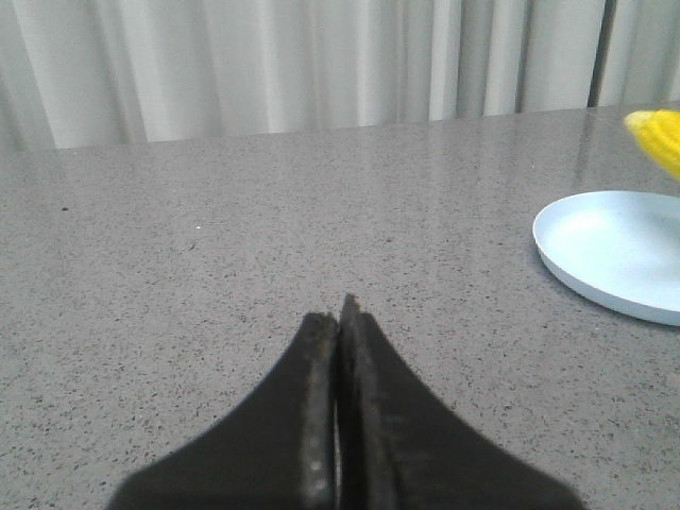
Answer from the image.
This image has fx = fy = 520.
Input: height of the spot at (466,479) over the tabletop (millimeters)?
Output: About 184 millimeters
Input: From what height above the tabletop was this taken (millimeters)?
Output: About 240 millimeters
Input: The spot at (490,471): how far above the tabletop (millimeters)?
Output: About 183 millimeters
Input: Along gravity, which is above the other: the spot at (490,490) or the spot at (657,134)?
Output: The spot at (490,490)
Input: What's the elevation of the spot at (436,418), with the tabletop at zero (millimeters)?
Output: About 179 millimeters
